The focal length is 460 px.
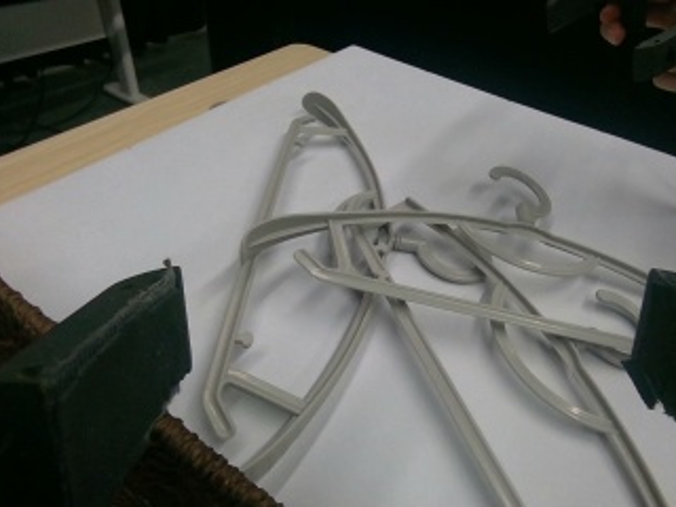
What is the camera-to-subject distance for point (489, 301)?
33.3 centimetres

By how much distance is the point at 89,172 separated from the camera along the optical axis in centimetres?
41.8

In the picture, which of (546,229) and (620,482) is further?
(546,229)

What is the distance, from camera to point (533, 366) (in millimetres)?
302

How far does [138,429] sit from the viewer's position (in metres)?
0.074

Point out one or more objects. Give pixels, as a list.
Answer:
- hangers (398, 286)

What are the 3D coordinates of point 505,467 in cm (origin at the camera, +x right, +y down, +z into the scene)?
(9.5, 12.1, 25.1)

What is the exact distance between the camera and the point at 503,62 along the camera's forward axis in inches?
29.31

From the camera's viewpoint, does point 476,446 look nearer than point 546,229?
Yes

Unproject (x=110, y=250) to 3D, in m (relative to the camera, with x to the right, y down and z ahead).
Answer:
(-0.167, -0.002, 0.350)

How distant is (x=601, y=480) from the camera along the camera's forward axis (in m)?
0.248

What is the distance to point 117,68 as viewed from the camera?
1.832 m

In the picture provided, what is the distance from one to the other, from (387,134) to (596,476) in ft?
1.256

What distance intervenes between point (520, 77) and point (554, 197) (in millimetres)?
379

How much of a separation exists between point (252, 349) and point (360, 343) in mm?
69

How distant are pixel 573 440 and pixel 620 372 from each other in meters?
0.072

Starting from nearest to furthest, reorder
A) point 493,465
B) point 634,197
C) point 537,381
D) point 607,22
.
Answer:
1. point 493,465
2. point 537,381
3. point 607,22
4. point 634,197

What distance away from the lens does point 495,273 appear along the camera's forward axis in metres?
0.357
